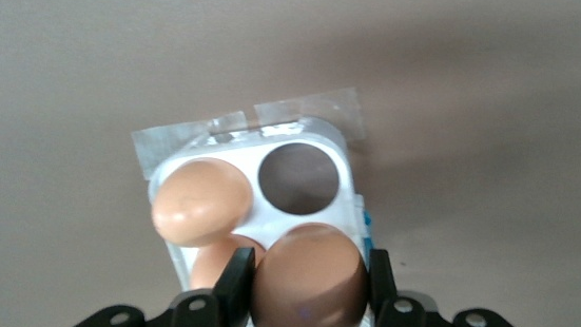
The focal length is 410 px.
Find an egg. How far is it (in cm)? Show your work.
Pixel: (202, 199)
Endpoints: (164, 238), (235, 167)
Apparent size = √((235 - 164)² + (238 - 167)²) = 100 px
True size ≈ 4.4 cm
Depth = focal length × true size / apparent size = 410 × 4.4 / 100 = 18.0 cm
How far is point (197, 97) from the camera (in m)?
0.23
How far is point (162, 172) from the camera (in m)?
0.20
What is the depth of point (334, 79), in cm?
22.4
